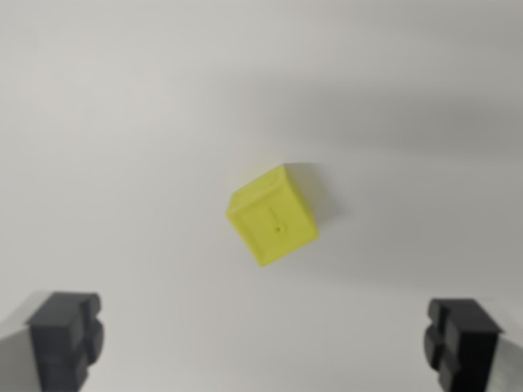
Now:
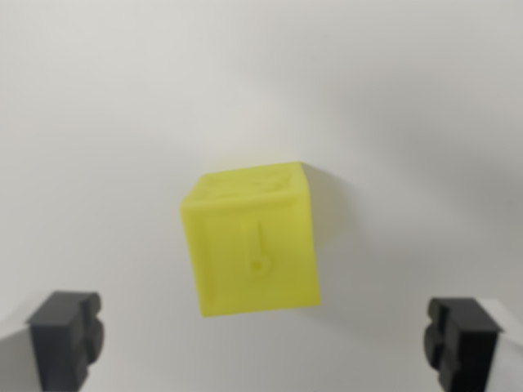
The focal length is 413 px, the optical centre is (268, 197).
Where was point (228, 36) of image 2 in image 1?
[215, 113]
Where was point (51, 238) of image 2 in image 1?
[165, 262]
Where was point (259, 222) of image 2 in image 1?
[269, 206]
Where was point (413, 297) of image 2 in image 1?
[387, 215]
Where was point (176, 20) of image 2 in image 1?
[185, 117]
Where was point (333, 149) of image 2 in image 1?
[299, 148]
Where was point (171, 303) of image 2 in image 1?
[245, 274]
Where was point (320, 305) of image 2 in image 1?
[333, 242]
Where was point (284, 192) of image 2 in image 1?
[275, 186]
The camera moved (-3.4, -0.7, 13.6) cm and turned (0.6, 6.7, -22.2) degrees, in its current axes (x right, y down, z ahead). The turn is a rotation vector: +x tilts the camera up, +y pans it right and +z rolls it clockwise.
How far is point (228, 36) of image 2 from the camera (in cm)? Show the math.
Match in image 1: (215, 113)
Lens distortion: small
With the camera's turn undone = (215, 113) rotated by (-0.6, -6.7, 22.2) degrees = (202, 93)
Disparity in y = 93 - 36 = 57 px
Pixels from centre = 93 - 197 = -104 px
Depth = (focal length * move down - pixels from centre * move ahead) / disparity = (413 * (-0.7) - (-104) * 13.6) / 57 = (-289.1 - (-1414.4)) / 57 = 1125.3 / 57 = 19.7 cm
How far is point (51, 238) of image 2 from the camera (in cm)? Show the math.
Match in image 1: (165, 262)
Lens distortion: small
With the camera's turn undone = (165, 262) rotated by (-0.6, -6.7, 22.2) degrees = (94, 214)
Disparity in x = 94 - 51 = 43 px
Pixels from centre = 94 - 268 = -174 px
Depth = (focal length * move right - pixels from centre * move ahead) / disparity = (413 * (-3.4) - (-174) * 13.6) / 43 = (-1404.2 - (-2366.4)) / 43 = 962.2 / 43 = 22.4 cm
